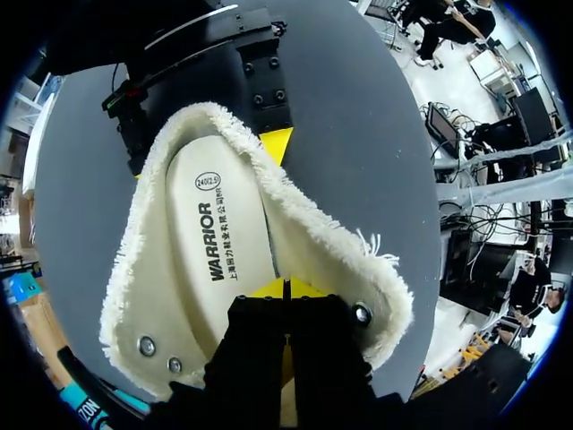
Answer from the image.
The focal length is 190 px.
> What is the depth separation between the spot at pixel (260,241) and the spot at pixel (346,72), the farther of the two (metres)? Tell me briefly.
Just about 0.035 m.
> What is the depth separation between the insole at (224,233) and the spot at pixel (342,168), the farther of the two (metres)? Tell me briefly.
Just about 0.033 m.
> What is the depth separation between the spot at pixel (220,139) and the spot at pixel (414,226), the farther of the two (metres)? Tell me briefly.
Just about 0.042 m.
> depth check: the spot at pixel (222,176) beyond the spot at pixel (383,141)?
no
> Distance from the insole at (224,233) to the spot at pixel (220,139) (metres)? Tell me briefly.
They're about 0.059 m apart.
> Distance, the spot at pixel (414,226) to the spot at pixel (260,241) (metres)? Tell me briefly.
Straight line: 0.140 m.
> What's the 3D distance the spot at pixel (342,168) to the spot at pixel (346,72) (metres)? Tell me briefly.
It comes to 0.109 m.
